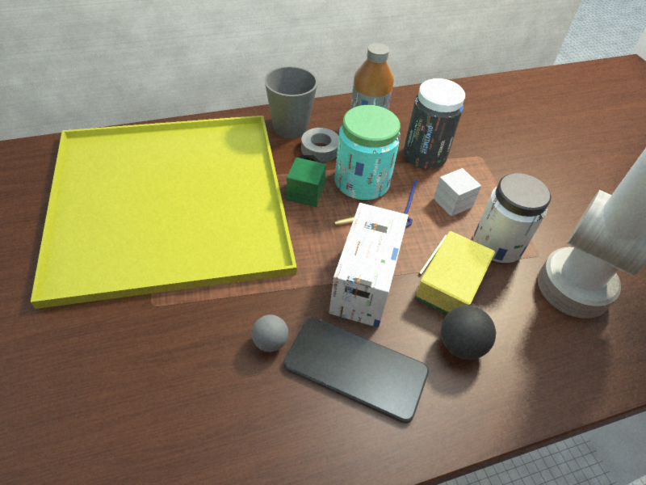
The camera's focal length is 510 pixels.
the cube at 305,182 z distance from camera = 67.5 cm.
depth of the block at 456,191 = 68.2 cm.
closer to viewer the jar at 434,123 vs pixel 327,403 = Pixel 327,403.
